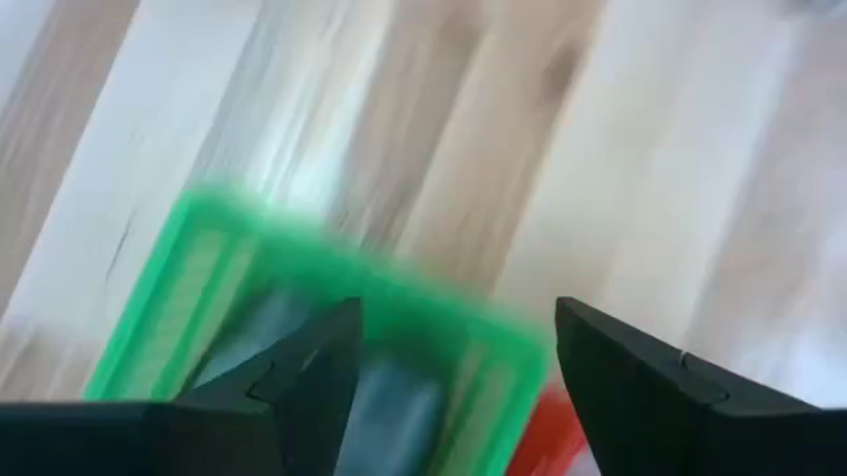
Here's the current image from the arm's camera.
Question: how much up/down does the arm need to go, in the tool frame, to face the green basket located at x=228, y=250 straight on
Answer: up: 1.1 cm

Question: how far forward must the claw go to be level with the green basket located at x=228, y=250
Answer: 1.8 cm

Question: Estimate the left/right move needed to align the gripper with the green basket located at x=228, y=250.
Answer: left: 6.7 cm

